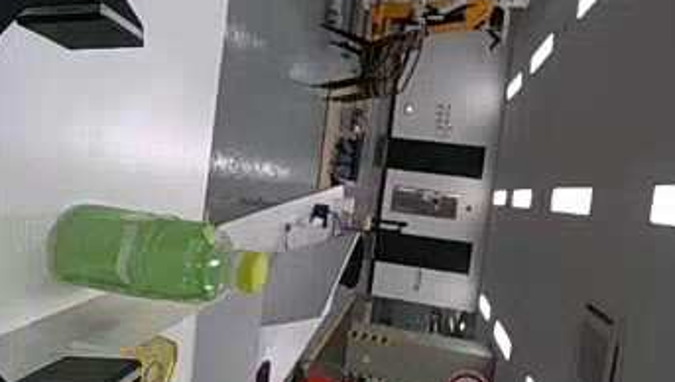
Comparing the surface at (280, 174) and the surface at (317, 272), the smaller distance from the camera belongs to the surface at (317, 272).
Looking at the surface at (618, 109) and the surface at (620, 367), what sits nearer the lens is the surface at (620, 367).
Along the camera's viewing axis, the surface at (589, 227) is 4.0m out.
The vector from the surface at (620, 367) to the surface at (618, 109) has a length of 2.2m.
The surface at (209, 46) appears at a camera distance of 0.5m.
